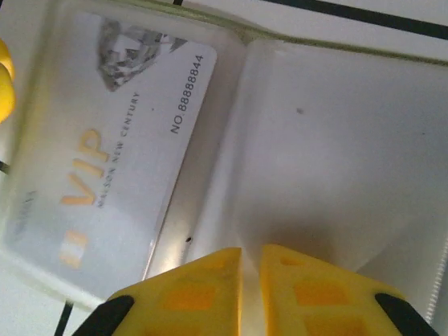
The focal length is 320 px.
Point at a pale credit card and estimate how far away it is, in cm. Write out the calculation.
Position in the image: (125, 84)
Opposite edges: (58, 275), (140, 27)
Span in the image = sqrt((140 - 58)^2 + (275 - 27)^2) = 261 px
True span ≈ 9.1 cm
Distance = focal length * true span / span in the image = 320 * 9.1 / 261 = 11.2 cm
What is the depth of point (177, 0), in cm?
12.0
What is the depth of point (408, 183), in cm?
8.4
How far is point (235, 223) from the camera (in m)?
0.097
